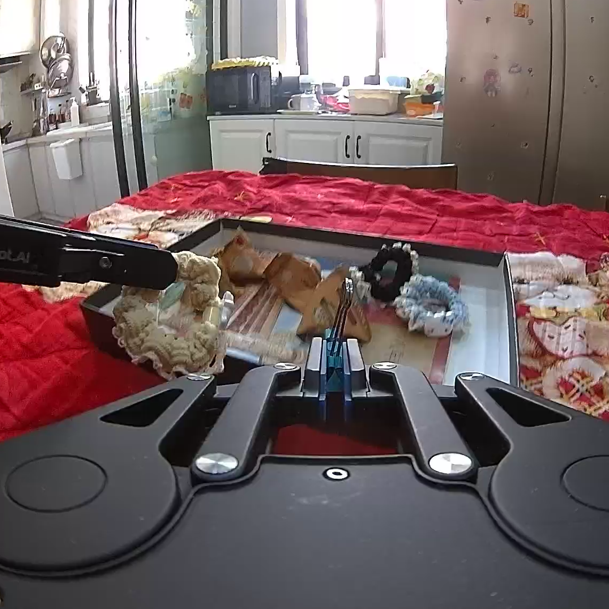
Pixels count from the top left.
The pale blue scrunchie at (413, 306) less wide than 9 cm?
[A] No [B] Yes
B

